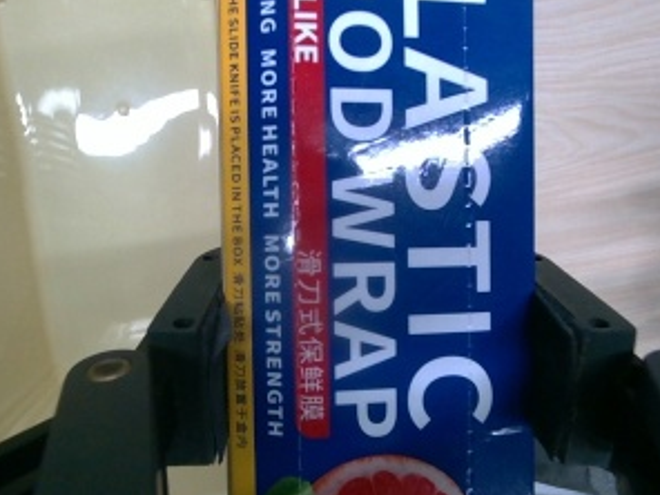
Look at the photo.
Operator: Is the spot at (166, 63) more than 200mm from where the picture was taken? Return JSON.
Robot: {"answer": true}
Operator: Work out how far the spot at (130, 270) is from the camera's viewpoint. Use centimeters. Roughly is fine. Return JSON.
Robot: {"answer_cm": 33}
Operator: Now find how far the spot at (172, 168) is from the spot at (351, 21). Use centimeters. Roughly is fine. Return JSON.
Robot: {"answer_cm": 27}
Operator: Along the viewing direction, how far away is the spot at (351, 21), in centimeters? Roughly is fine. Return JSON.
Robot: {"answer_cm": 8}
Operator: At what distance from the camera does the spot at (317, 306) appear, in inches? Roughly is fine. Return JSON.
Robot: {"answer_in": 3}
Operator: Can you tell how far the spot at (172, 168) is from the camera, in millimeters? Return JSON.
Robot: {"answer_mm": 330}
